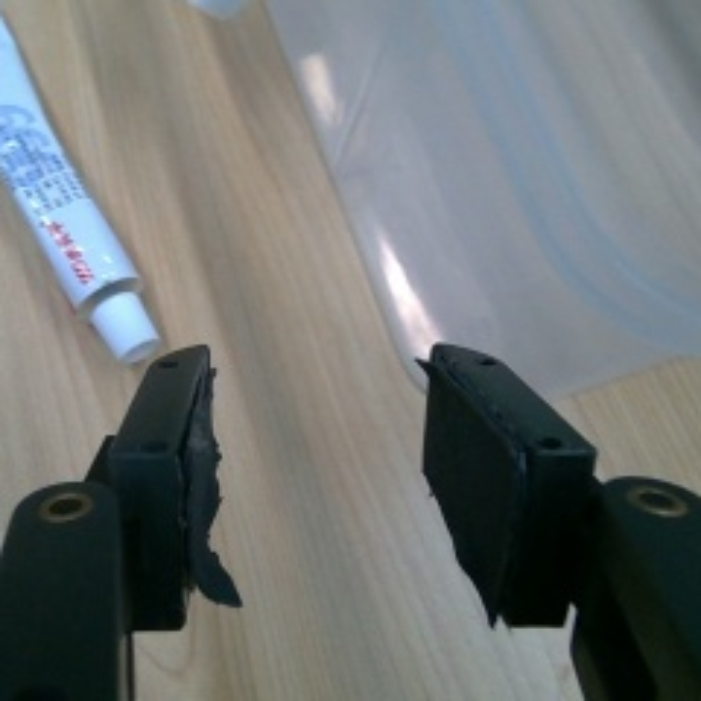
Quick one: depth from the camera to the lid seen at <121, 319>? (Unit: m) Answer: The lid seen at <121, 319> sits about 0.176 metres away.
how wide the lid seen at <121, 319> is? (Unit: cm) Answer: I'd estimate 1.3 centimetres.
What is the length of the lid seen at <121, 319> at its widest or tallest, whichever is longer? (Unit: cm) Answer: Maybe 1.9 centimetres.
